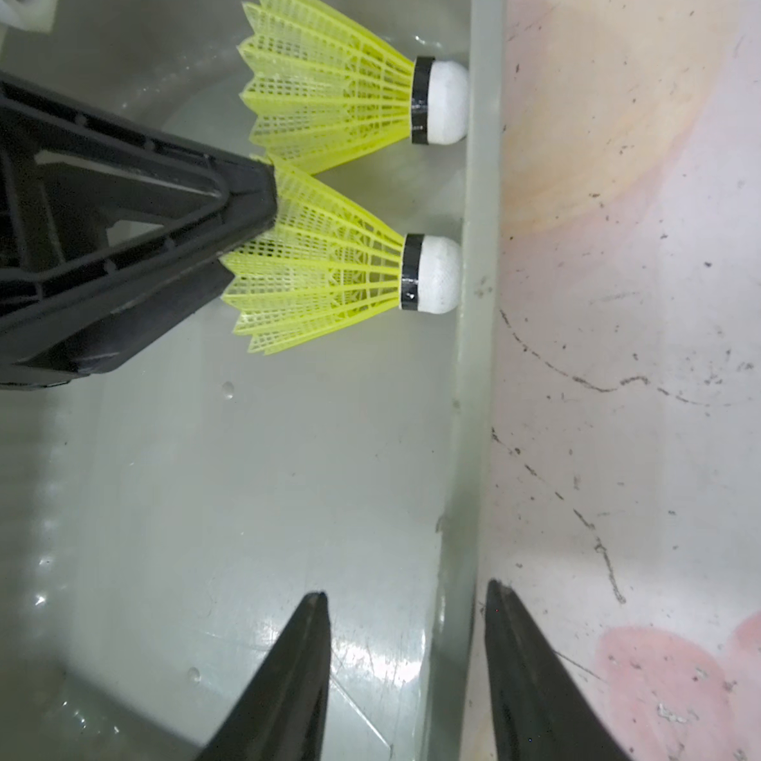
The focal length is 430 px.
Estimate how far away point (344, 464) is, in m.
0.175
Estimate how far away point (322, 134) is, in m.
0.156
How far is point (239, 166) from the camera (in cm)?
12.5
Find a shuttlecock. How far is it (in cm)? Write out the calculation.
Position in the image: (338, 96)
Endpoints: (239, 51), (437, 143)
Size in the image = sqrt((437 - 239)**2 + (143 - 51)**2) = 218 px
Actual size ~ 7.3 cm
Depth = focal length * actual size / size in the image = 430 * 7.3 / 218 = 14.4 cm
